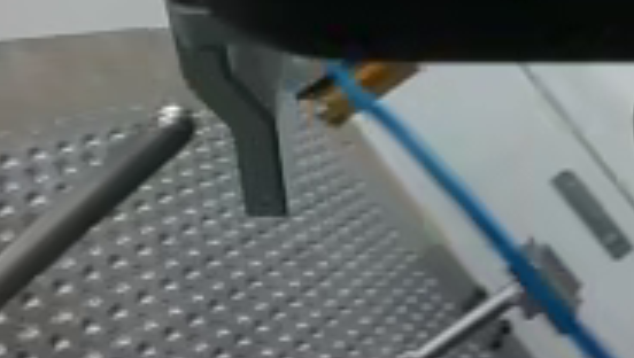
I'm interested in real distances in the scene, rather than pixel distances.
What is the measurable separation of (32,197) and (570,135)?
0.797 meters

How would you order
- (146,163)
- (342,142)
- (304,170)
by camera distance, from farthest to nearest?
(342,142) > (304,170) > (146,163)

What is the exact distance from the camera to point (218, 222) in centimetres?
55.5

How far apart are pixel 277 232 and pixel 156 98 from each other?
10.0cm

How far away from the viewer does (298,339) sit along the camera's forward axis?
0.543 meters

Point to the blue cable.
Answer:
(428,163)

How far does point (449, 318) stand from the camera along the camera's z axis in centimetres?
68.9

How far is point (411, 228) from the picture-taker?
73.3 cm

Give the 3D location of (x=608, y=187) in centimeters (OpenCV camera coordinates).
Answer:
(32.3, 1.0, 114.2)

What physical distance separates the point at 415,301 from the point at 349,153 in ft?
0.402

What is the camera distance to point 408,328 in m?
0.639

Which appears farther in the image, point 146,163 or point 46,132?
point 46,132

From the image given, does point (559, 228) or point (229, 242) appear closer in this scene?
point (229, 242)

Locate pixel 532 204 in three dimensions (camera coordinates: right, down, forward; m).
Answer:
(0.244, 0.030, 1.175)

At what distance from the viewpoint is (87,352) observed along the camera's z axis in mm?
430

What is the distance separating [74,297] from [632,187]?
834 millimetres

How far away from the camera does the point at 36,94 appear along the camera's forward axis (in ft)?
1.662

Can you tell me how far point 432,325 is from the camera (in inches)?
26.18
